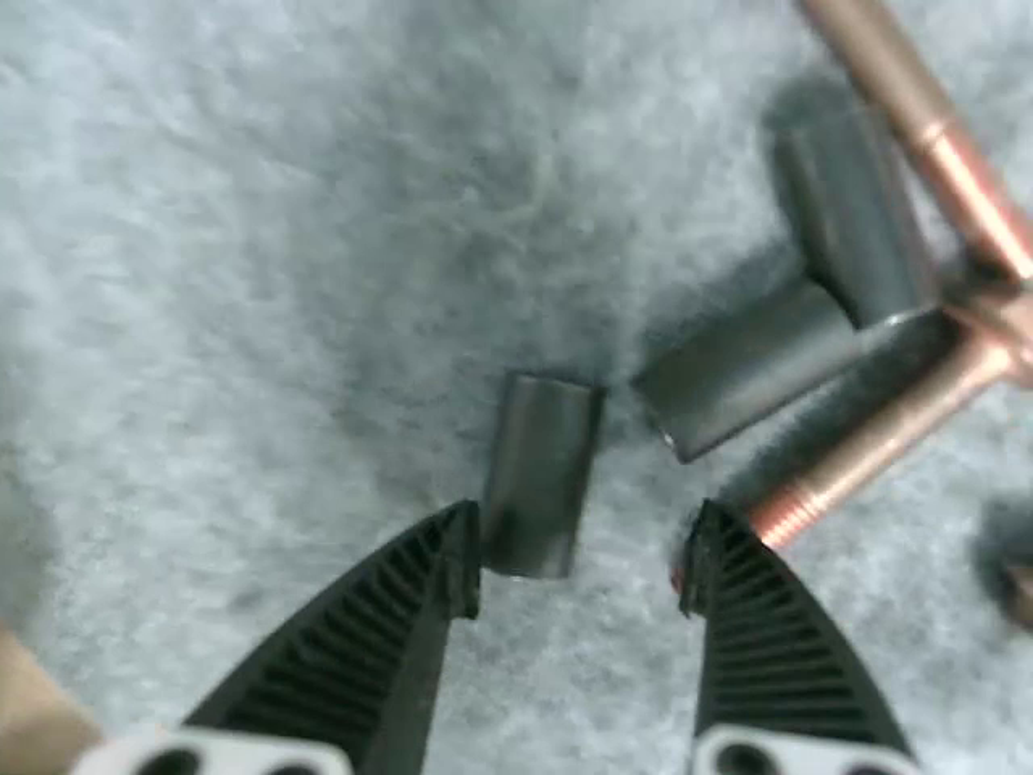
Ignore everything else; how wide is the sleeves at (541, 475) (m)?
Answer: 0.018 meters
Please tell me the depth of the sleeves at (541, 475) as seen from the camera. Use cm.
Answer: 12.3 centimeters or so.
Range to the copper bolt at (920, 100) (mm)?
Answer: The copper bolt at (920, 100) sits about 116 millimeters away.
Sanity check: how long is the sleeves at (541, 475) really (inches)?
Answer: Looks like 1.4 inches.
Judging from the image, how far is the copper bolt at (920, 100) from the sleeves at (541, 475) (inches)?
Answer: Approximately 3.4 inches.
